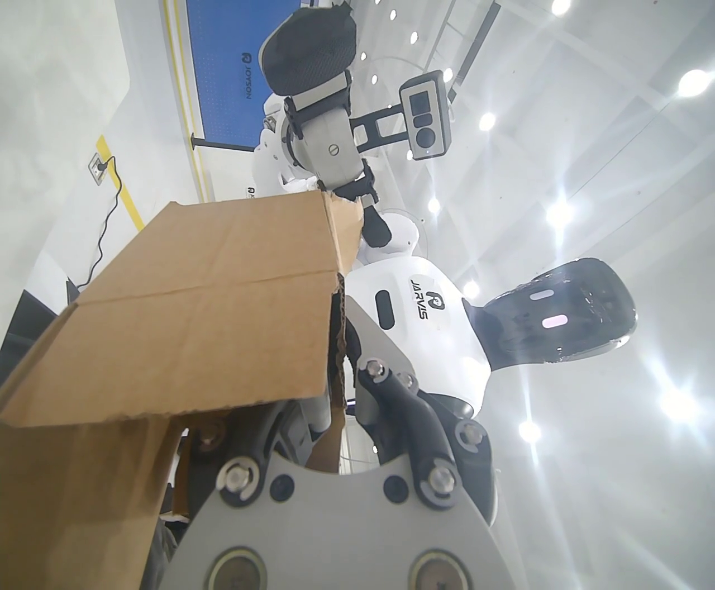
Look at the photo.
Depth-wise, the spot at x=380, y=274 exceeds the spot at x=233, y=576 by 41.2cm.
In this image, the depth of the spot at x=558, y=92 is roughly 323.7cm.
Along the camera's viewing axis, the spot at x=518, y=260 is 393.1cm out.
